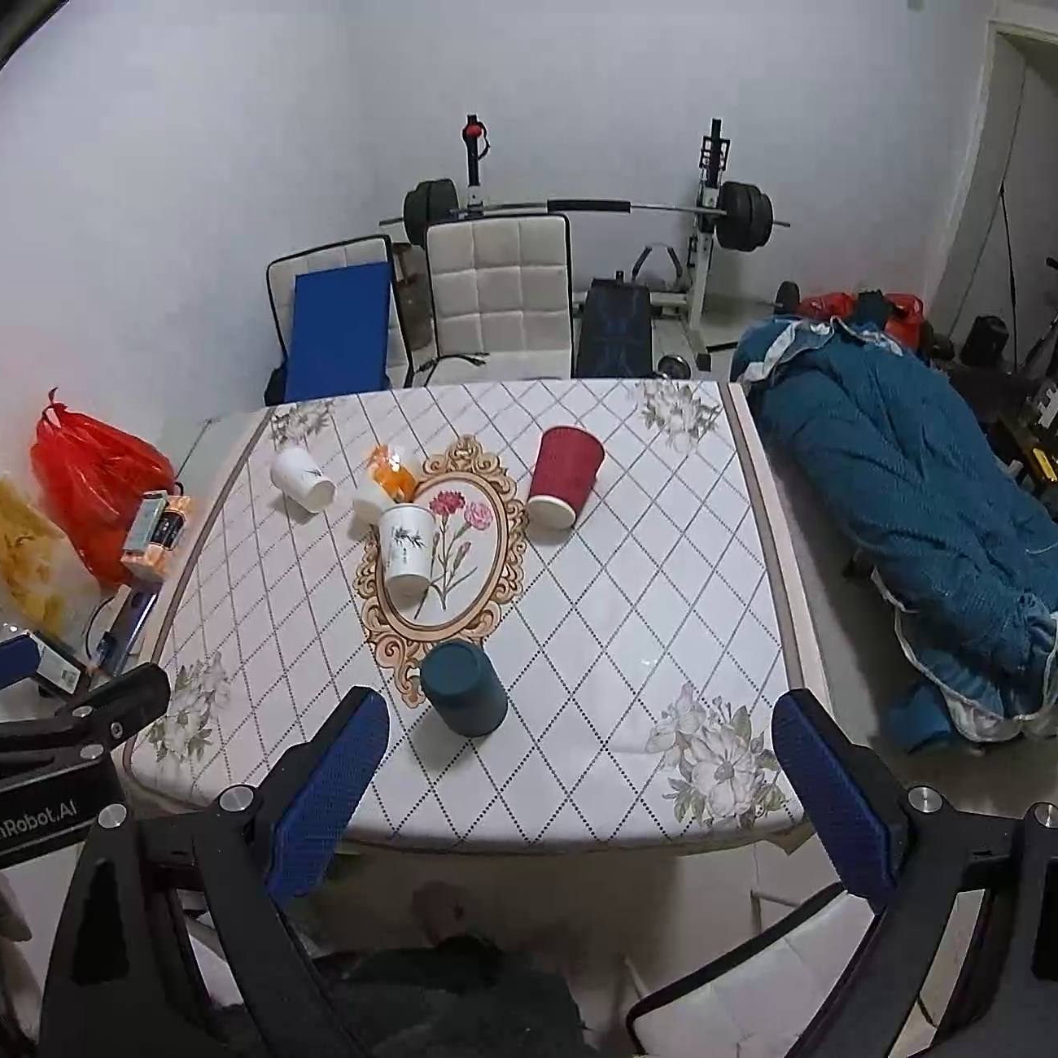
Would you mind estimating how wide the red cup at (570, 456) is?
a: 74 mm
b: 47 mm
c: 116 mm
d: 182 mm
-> a
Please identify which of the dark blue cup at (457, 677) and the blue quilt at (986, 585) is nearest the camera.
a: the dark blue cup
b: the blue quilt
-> a
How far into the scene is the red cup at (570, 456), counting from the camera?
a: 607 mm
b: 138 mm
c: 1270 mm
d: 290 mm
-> a
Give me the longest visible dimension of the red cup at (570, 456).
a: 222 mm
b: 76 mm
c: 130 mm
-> c
